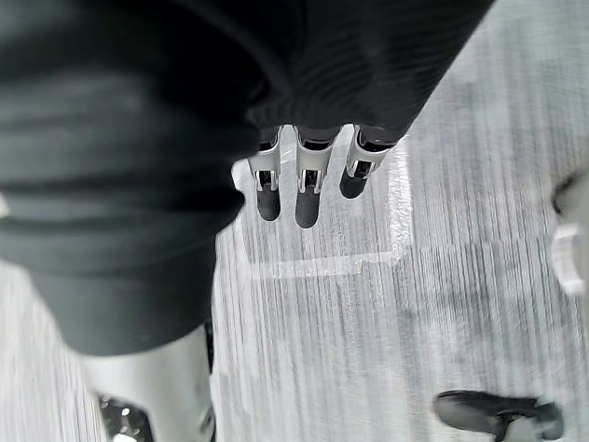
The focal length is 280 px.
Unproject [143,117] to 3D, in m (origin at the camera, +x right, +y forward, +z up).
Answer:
(-0.022, 0.042, 0.015)

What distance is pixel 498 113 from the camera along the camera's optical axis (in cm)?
50.0

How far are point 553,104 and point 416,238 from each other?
30.0cm

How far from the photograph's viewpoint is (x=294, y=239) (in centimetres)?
70.2

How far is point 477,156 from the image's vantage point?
514 millimetres

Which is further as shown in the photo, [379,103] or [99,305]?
[379,103]

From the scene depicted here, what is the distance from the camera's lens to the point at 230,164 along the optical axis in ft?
0.19

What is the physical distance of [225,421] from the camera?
31.12 inches

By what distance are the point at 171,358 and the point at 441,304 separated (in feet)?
1.94

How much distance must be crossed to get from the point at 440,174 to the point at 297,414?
647 millimetres

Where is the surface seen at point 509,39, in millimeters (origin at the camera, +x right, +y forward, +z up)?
(365, 490, 308)

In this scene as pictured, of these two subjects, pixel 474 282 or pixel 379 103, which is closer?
pixel 379 103

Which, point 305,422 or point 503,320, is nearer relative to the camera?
point 503,320

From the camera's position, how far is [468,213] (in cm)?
52.0

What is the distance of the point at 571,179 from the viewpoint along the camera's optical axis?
1.469 ft

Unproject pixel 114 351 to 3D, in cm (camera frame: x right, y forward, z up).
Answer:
(-3.0, 4.4, -2.1)

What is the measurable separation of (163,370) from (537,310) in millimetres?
610

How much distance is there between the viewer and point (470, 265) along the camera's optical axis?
0.52m

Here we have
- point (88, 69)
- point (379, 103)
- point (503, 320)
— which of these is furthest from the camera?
point (503, 320)

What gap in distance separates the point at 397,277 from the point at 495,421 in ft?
0.93

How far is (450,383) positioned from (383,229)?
1.039 feet

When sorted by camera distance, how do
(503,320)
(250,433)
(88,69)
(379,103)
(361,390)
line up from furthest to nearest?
(250,433), (361,390), (503,320), (379,103), (88,69)

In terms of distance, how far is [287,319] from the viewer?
0.70 meters
